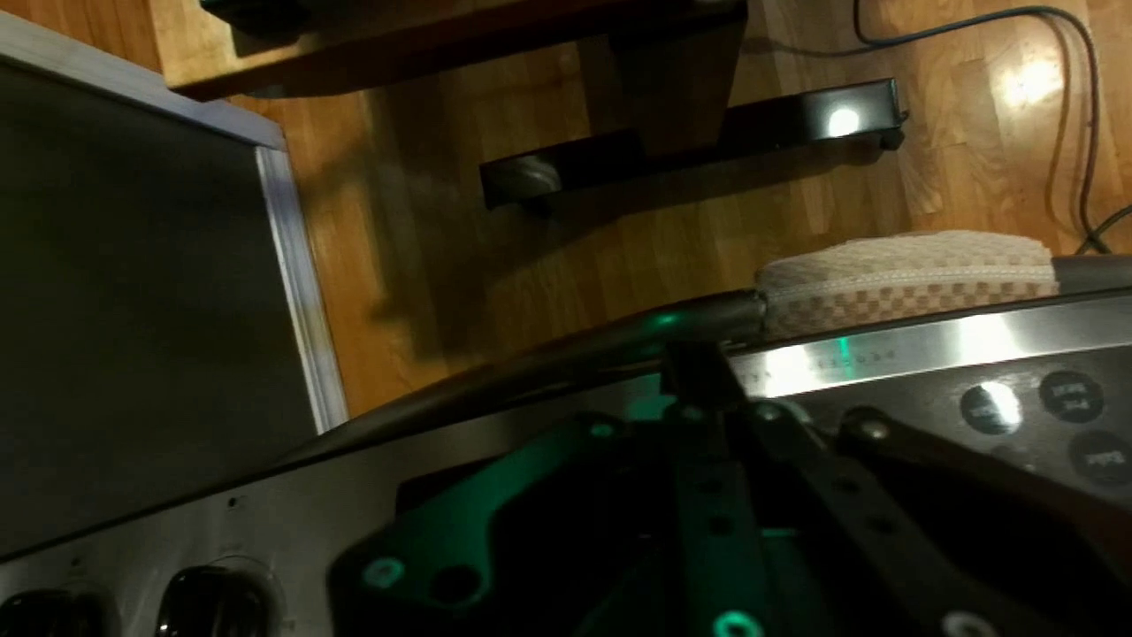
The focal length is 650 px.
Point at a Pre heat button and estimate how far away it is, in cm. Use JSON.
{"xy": [1071, 392], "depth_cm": 21.7}
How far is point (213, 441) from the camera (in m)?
0.884
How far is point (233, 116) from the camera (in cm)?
105.7
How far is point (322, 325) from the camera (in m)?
1.177
